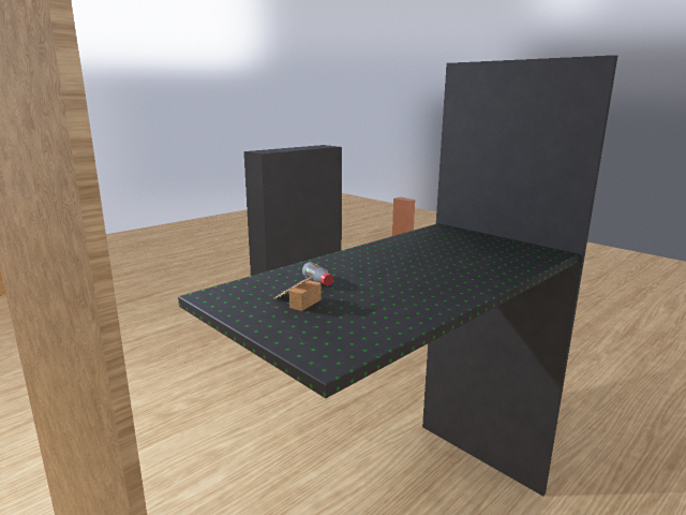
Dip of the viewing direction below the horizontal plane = 18 degrees
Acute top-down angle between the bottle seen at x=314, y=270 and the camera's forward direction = 35 degrees
